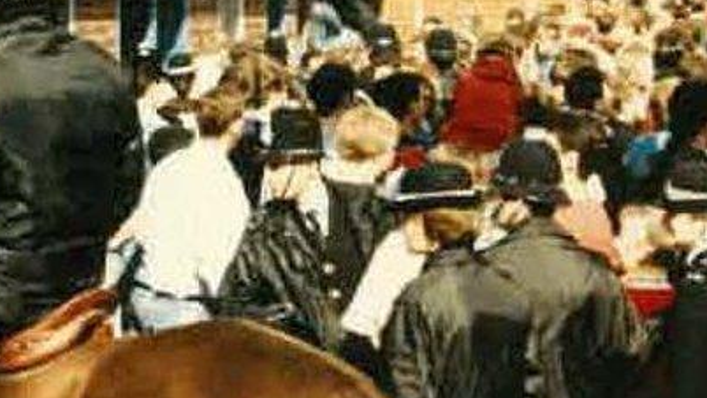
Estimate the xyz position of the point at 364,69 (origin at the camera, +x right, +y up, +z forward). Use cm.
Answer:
(8, 86, 1621)

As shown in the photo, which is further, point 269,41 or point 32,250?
point 269,41

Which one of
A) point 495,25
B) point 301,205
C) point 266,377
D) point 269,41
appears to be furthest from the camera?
point 495,25

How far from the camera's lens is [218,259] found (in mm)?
9831

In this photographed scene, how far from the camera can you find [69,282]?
644 centimetres

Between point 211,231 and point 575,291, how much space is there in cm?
229

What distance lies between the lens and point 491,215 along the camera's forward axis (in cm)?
884

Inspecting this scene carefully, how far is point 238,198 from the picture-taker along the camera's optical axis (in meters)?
9.94

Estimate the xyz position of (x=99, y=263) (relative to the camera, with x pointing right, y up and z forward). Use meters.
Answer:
(-0.69, -0.17, 6.55)

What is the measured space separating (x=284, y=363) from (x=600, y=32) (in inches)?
598

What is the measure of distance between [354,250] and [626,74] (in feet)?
25.9

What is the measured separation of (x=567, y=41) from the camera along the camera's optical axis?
61.8 feet

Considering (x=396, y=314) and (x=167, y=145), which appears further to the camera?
(x=167, y=145)

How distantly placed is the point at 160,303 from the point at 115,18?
8.47m

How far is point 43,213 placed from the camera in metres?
6.30

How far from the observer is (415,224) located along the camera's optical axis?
796cm

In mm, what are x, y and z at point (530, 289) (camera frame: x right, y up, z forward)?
(566, -290, 7824)

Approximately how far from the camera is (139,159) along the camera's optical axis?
6.51 meters

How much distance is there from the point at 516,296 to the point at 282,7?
1634cm

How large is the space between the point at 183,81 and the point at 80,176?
890 centimetres

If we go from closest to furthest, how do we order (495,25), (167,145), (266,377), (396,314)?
(266,377)
(396,314)
(167,145)
(495,25)

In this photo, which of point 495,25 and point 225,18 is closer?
point 225,18

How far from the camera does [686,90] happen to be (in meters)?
10.6
